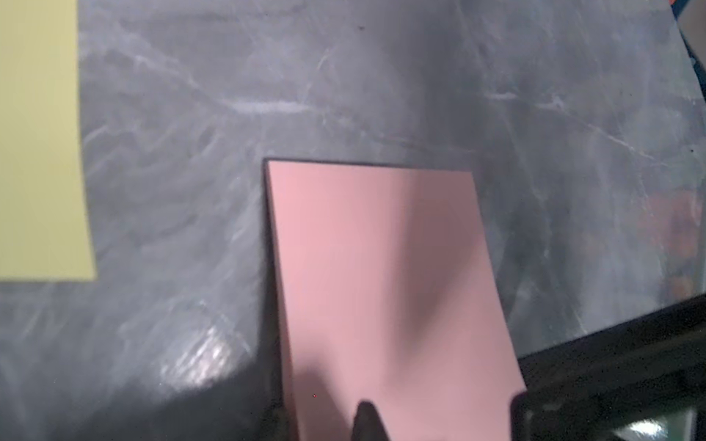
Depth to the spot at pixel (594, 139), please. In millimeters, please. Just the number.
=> 229
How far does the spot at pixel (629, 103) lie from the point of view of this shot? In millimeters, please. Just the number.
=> 268
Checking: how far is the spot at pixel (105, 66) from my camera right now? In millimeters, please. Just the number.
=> 81
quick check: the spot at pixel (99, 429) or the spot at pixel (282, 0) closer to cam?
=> spot at pixel (99, 429)
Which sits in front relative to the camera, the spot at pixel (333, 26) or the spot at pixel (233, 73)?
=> spot at pixel (233, 73)
